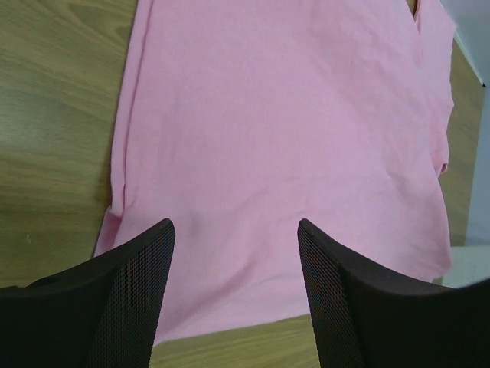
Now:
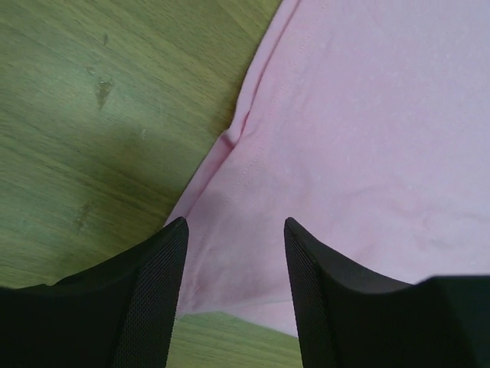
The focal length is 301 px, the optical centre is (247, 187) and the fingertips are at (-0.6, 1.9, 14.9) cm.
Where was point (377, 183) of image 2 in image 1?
[255, 191]
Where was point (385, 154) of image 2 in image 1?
[255, 166]
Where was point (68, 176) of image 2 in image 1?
out of view
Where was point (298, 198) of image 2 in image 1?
[191, 232]
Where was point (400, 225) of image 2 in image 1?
[285, 214]
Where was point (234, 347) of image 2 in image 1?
[175, 363]
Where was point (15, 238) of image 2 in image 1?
out of view
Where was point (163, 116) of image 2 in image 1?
[42, 217]
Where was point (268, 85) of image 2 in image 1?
[134, 155]
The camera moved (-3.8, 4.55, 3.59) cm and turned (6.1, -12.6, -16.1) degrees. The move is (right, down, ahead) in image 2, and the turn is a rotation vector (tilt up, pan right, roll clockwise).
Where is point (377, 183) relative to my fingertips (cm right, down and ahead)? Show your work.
Match in image 1: (255, 191)
Lens distortion: small
Corrected for the turn = (255, 191) rotated by (-6.1, 12.6, 16.1) degrees = (316, 235)
Shift in x = 316 − 377 = -61 px
Pixels from centre = 316 − 247 = 69 px
Depth = (focal length × move right − pixels from centre × move ahead) ÷ shift = (301 × (-3.8) − 69 × 3.59) ÷ (-61) = (-1143.8 − 247.71) ÷ (-61) = -1391.51 ÷ (-61) = 22.8 cm
Right of the camera = (x − centre x) × depth ÷ focal length = (377 − 247) × 22.8 ÷ 301 = 9.8 cm
Down from the camera = (y − centre y) × depth ÷ focal length = (183 − 187) × 22.8 ÷ 301 = -0.3 cm
From the fingertips = (right, down, depth) − fingertips = (9.8, -0.3, 22.8) − (-0.6, 1.9, 14.9) = (10.4, -2.2, 7.9) cm
If I closed now, would that point be between the fingertips? no
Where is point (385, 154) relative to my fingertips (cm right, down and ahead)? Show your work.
Match in image 1: (255, 166)
Lens distortion: small
Corrected for the turn = (255, 166) rotated by (-6.1, 12.6, 16.1) degrees = (323, 210)
Shift in x = 323 − 385 = -62 px
Pixels from centre = 323 − 247 = 76 px
Depth = (focal length × move right − pixels from centre × move ahead) ÷ shift = (301 × (-3.8) − 76 × 3.59) ÷ (-62) = (-1143.8 − 272.84) ÷ (-62) = -1416.64 ÷ (-62) = 22.8 cm
Right of the camera = (x − centre x) × depth ÷ focal length = (385 − 247) × 22.8 ÷ 301 = 10.5 cm
Down from the camera = (y − centre y) × depth ÷ focal length = (154 − 187) × 22.8 ÷ 301 = -2.5 cm
From the fingertips = (right, down, depth) − fingertips = (10.5, -2.5, 22.8) − (-0.6, 1.9, 14.9) = (11.1, -4.4, 7.9) cm
If I closed now, would that point be between the fingertips? no
